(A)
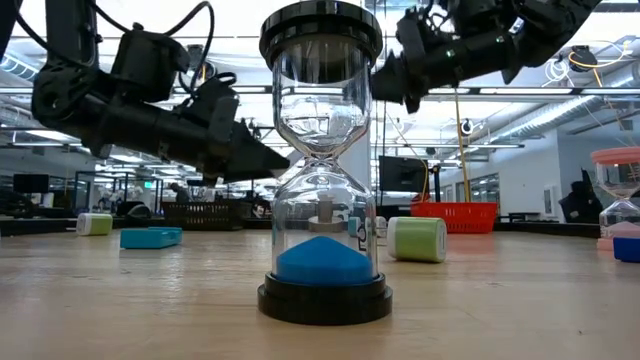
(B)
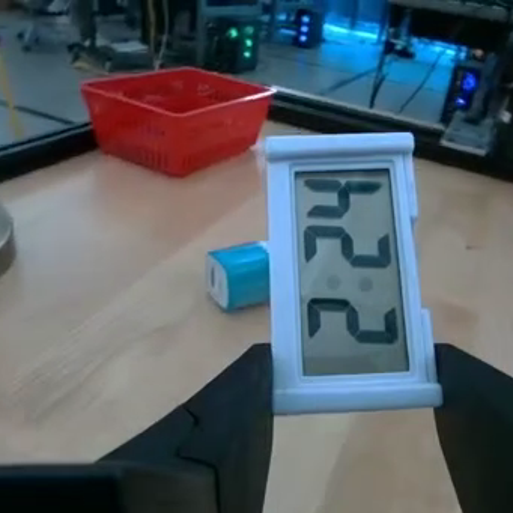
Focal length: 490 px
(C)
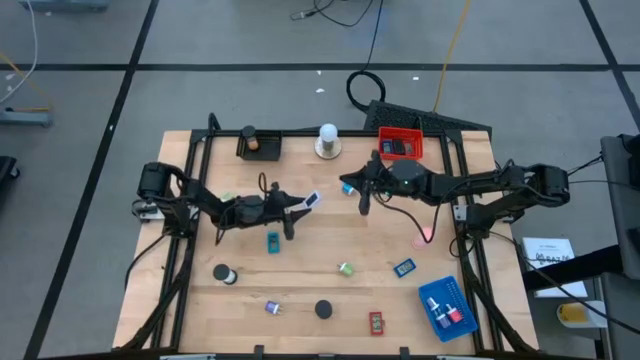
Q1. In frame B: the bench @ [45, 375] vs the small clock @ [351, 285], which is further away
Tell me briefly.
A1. Farther: the bench

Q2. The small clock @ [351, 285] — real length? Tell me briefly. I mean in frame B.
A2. 5.9 centimetres.

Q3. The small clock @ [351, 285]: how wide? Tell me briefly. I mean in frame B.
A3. 3.2 centimetres wide.

